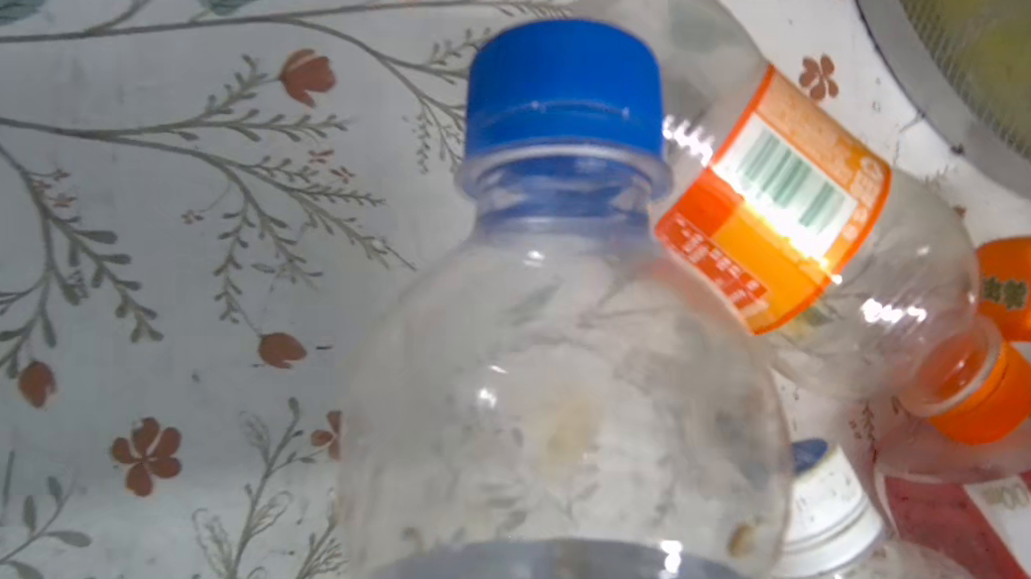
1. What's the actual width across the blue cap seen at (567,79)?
1.6 cm
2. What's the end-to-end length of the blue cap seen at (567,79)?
2.6 cm
